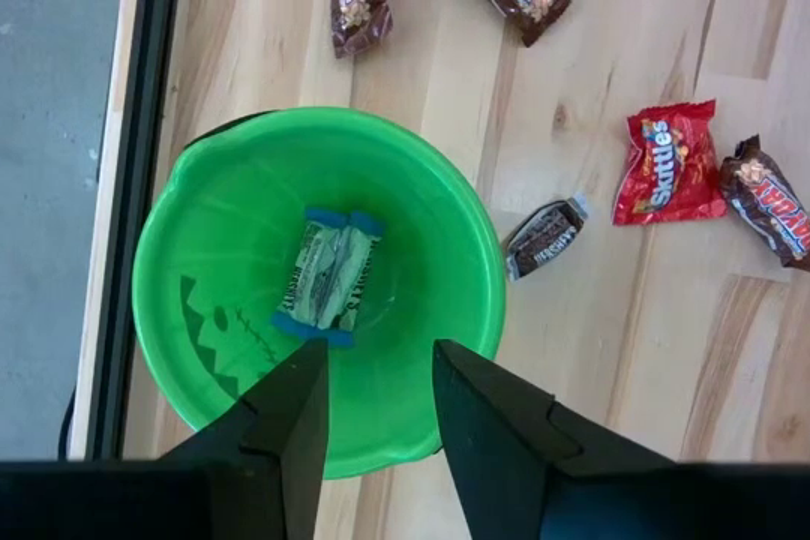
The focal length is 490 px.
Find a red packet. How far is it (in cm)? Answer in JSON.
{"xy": [669, 192], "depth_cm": 31.6}
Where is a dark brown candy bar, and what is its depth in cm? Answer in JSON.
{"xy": [549, 230], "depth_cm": 32.1}
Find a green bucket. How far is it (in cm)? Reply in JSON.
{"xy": [329, 158], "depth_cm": 24.7}
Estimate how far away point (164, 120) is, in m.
0.348
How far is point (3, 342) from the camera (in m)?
1.264
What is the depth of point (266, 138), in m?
0.216
